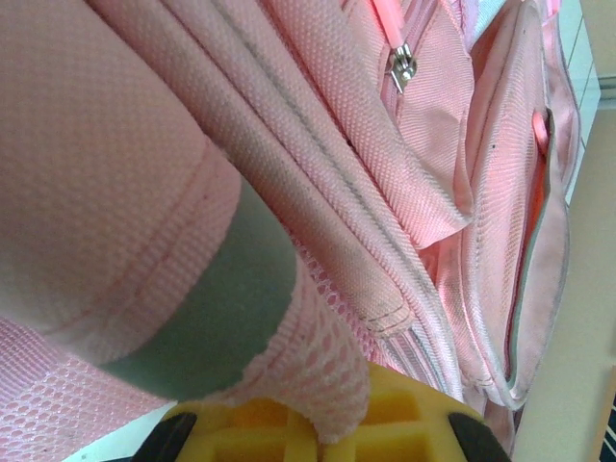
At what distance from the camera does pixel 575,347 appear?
roughly 0.600 metres
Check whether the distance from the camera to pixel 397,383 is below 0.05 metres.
no
